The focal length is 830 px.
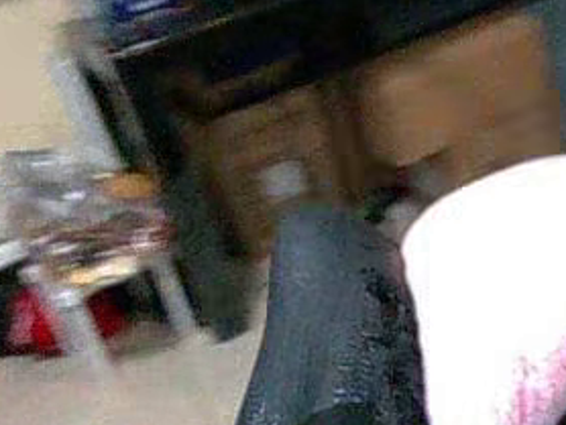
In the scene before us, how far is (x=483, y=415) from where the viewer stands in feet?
0.19

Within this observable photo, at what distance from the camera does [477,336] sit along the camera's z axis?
0.207 feet

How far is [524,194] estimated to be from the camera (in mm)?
72

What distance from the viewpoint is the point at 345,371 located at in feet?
0.20

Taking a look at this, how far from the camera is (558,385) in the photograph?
60 mm

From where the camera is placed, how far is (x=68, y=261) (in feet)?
5.55

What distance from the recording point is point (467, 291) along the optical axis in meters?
0.07
